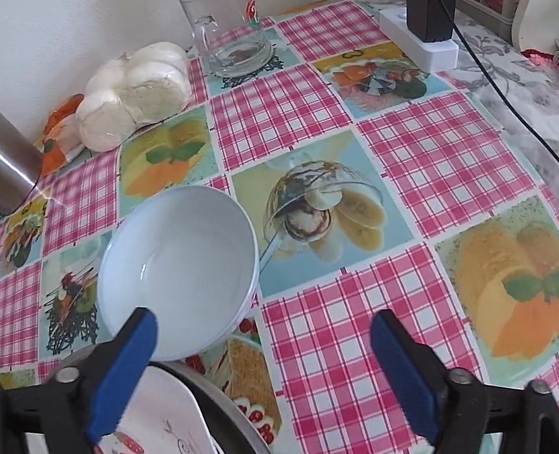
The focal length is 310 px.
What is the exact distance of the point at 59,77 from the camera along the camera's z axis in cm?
41.0

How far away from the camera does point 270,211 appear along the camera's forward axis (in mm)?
245

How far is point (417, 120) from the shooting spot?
25.3 cm

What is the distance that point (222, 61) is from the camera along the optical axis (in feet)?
1.058

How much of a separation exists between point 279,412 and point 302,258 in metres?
0.107

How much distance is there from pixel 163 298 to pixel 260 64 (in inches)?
11.62

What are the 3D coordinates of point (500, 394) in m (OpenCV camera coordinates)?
(0.061, 0.046, 0.060)

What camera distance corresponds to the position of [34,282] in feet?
0.911

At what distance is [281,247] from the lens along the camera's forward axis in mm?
228

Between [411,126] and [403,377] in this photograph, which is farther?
[411,126]

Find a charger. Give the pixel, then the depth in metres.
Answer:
[423, 30], 0.253 metres

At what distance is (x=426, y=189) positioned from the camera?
22.2 centimetres

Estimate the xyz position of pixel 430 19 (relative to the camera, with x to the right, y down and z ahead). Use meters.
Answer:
(0.155, -0.207, 0.236)

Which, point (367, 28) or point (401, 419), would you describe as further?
point (367, 28)

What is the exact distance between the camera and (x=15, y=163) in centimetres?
33.9

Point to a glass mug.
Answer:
(227, 25)

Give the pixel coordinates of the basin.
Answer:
(255,451)

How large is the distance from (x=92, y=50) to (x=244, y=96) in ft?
1.094

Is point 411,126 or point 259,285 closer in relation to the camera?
point 259,285

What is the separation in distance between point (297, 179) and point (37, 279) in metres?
0.312
